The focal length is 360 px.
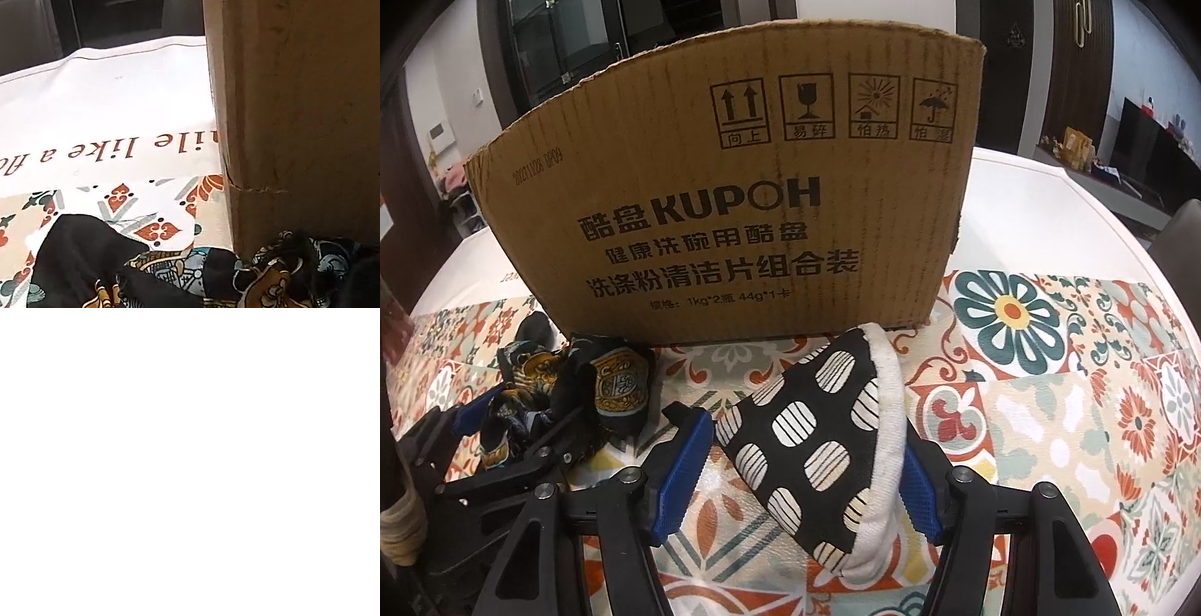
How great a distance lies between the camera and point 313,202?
0.118 metres

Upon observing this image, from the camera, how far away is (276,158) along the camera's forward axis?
0.353ft

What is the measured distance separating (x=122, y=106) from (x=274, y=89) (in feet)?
0.731

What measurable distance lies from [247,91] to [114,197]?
0.127 meters

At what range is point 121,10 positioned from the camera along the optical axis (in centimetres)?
302.9

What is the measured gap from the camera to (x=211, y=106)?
27.8 cm

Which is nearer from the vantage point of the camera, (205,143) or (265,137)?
(265,137)

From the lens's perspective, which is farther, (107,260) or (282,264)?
(107,260)

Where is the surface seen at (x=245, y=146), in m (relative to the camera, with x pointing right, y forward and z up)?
(0.017, 0.107, 0.002)

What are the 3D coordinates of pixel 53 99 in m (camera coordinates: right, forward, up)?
(-0.141, 0.353, 0.063)

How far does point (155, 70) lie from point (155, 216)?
0.220 m

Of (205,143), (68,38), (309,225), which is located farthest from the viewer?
(68,38)

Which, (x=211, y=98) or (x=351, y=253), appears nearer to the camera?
(x=351, y=253)

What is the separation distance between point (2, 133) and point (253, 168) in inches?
11.20

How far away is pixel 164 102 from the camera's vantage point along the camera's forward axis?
0.973ft

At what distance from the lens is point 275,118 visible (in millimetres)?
100

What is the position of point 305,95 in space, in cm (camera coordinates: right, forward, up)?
(3.1, 9.6, 1.7)

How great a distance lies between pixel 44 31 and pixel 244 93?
19.68 inches

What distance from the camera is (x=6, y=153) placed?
276mm

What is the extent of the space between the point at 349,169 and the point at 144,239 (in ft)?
0.338

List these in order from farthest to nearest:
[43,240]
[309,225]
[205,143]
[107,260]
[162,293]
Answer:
[205,143]
[43,240]
[107,260]
[309,225]
[162,293]

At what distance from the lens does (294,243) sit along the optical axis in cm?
11.6

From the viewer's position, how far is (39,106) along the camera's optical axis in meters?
0.344
